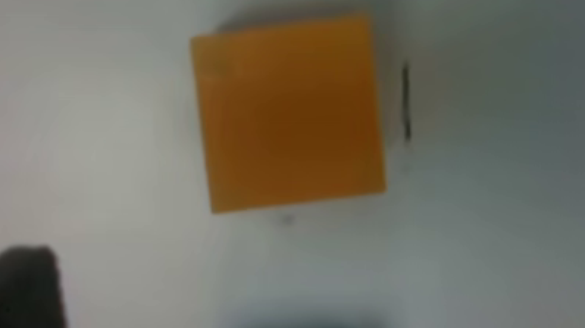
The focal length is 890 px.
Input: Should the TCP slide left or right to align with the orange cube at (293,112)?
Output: left
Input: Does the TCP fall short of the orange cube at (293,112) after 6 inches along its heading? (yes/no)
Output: no
